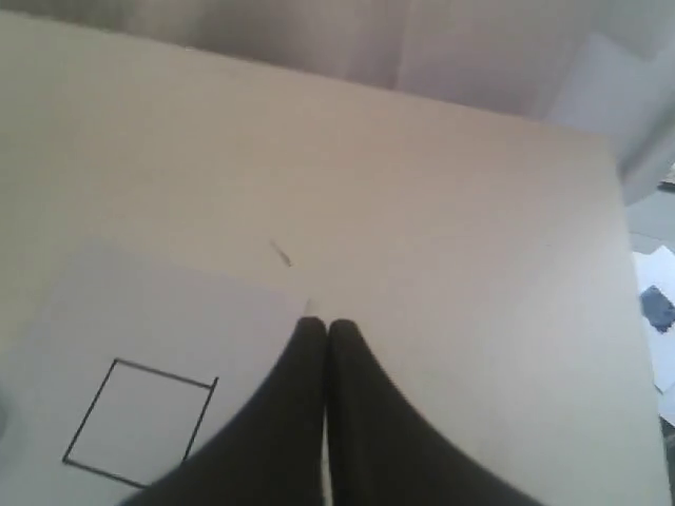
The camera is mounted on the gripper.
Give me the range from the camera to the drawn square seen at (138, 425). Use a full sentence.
The distance between the lens and the drawn square seen at (138, 425) is 15.9 in.
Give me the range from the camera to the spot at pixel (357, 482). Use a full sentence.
The distance between the lens and the spot at pixel (357, 482) is 2.7 in.
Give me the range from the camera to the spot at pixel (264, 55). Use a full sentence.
The distance between the lens and the spot at pixel (264, 55) is 27.4 in.
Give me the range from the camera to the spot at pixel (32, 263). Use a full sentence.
The distance between the lens and the spot at pixel (32, 263) is 19.0 in.
